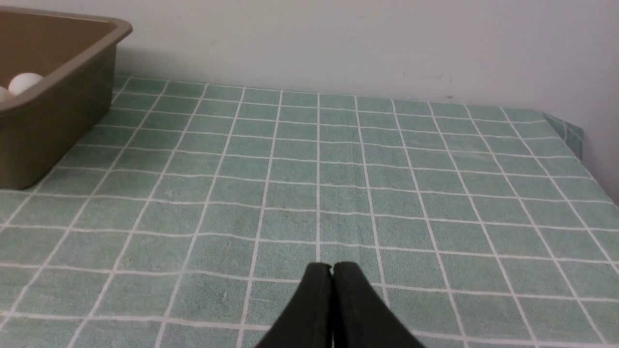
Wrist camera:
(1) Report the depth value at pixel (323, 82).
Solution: 59.1 cm
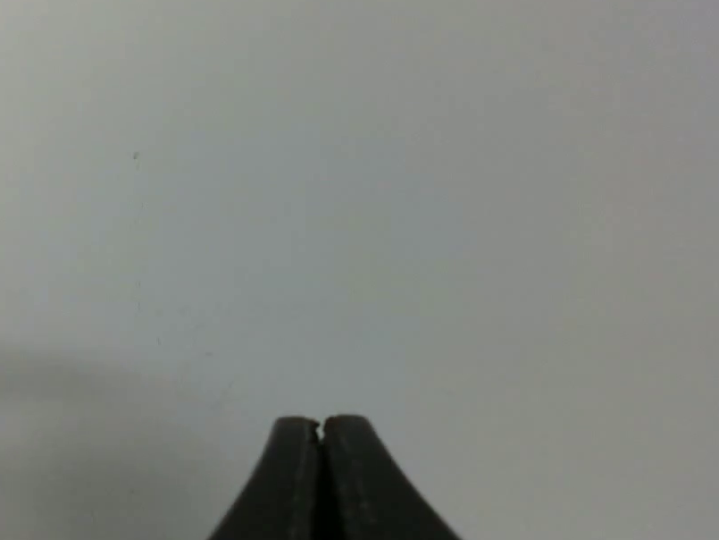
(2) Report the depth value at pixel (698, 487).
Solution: 55.6 cm
